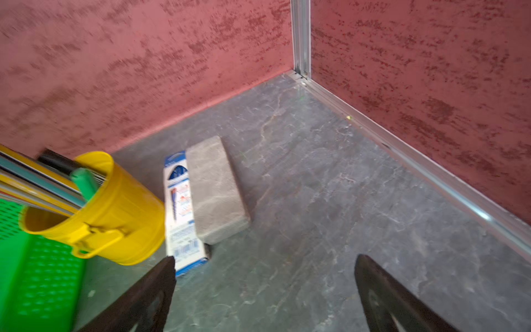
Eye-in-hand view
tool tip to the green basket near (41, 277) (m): 0.267
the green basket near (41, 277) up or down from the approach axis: down
